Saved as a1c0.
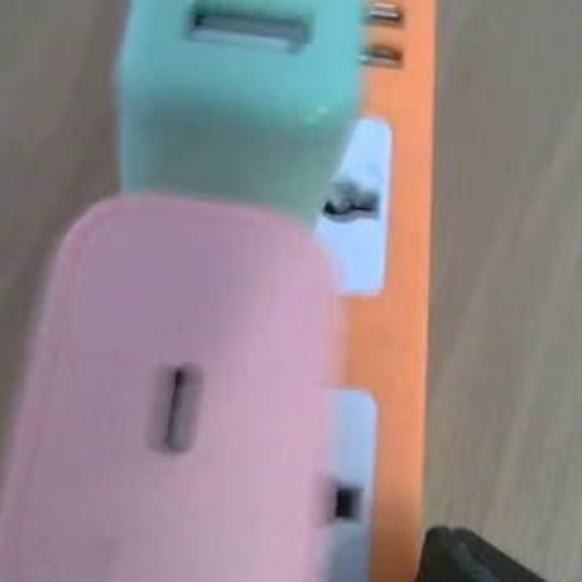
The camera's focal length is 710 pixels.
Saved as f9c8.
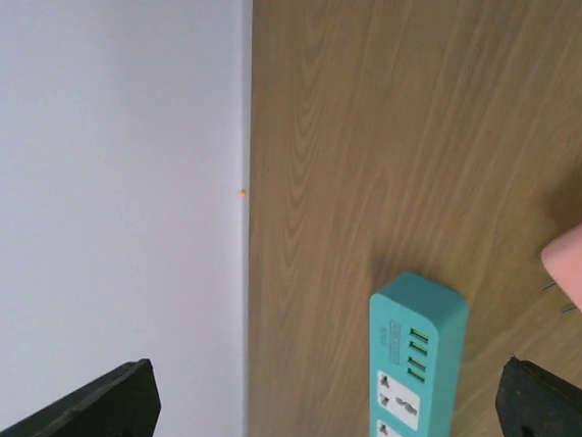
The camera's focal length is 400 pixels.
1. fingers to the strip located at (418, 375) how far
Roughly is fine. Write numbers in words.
six inches
